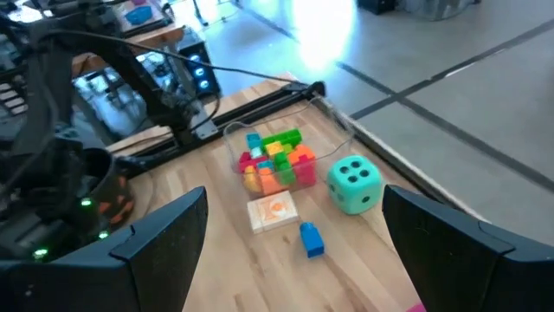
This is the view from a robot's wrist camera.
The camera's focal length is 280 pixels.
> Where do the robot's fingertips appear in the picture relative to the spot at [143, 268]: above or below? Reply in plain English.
In the picture, the robot's fingertips are above the spot at [143, 268].
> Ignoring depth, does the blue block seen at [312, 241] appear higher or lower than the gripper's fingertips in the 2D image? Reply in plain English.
The blue block seen at [312, 241] is lower in the 2D image.
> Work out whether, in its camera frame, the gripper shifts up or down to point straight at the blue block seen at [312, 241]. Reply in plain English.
Shift down.
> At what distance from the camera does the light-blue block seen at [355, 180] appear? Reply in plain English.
0.515 m from the camera.
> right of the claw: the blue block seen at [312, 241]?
yes
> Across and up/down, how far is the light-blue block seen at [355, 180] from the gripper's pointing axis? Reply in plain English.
The gripper should go 0.134 m to the right and 0.172 m down.
